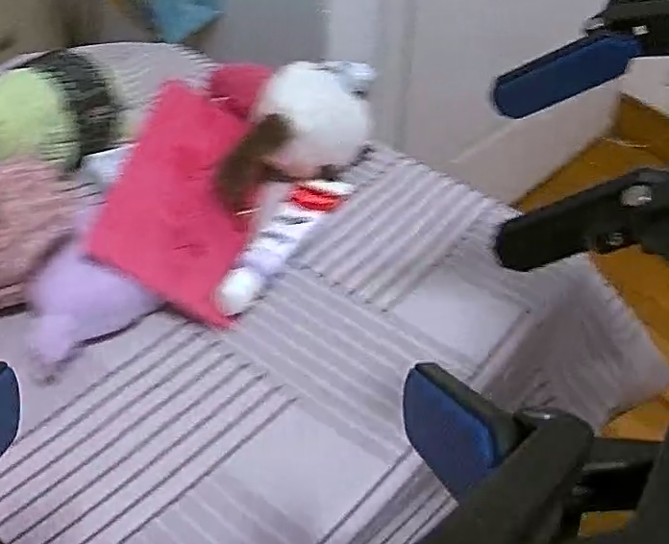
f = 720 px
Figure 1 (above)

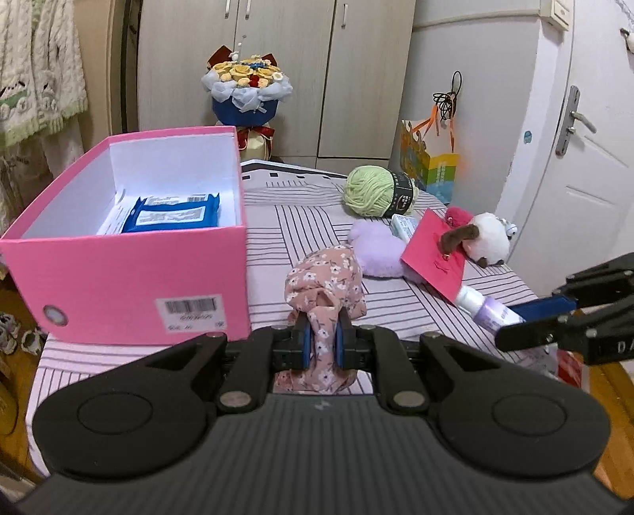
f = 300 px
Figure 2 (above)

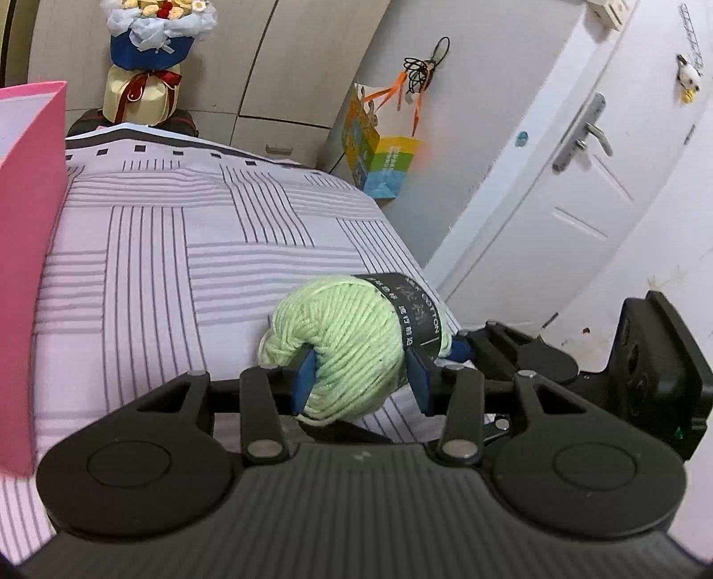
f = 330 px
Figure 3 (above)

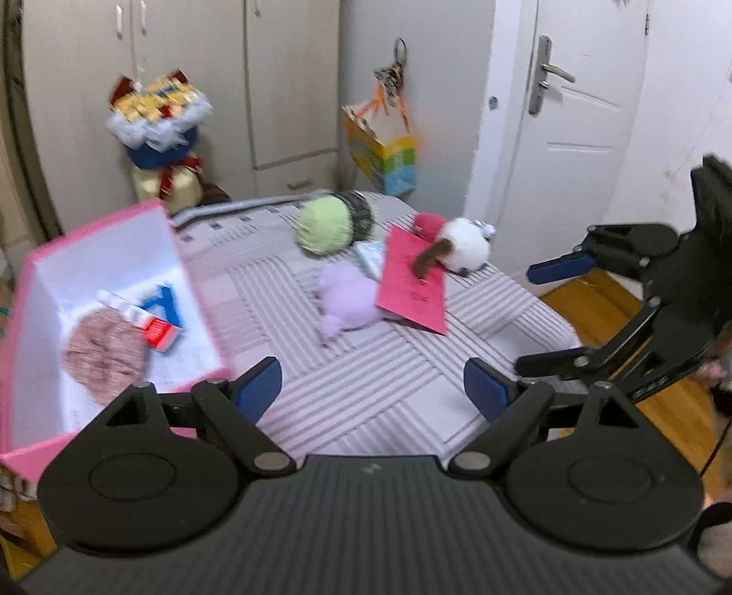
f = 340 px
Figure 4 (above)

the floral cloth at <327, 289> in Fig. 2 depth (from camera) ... 14.2 cm
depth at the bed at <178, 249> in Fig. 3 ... 25.4 cm
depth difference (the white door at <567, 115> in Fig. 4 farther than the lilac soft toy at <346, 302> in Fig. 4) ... 45.8 cm
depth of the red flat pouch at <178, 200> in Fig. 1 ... 39.8 cm
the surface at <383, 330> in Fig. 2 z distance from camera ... 10.7 cm
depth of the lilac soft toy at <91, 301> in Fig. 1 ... 34.2 cm
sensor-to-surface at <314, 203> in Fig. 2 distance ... 47.0 cm
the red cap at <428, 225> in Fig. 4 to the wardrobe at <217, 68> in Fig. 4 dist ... 84.6 cm
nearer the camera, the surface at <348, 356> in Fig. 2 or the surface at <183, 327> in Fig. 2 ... the surface at <348, 356> in Fig. 2
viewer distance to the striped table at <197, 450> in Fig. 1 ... 31.7 cm
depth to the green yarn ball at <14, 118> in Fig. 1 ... 39.2 cm
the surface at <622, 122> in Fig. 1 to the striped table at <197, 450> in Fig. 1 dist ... 165.1 cm
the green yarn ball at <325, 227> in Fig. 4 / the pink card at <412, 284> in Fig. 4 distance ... 13.1 cm
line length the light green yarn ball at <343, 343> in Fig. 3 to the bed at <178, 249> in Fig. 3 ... 19.3 cm
